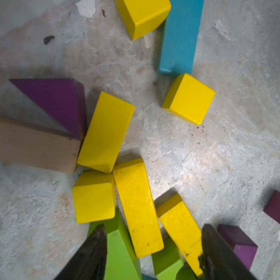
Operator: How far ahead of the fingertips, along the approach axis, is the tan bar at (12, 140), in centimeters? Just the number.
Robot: 5.0
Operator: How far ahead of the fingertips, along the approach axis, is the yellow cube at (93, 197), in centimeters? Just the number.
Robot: 3.4
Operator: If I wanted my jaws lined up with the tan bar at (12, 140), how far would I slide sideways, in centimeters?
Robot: left by 11.0
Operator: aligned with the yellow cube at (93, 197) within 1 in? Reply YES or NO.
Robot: NO.
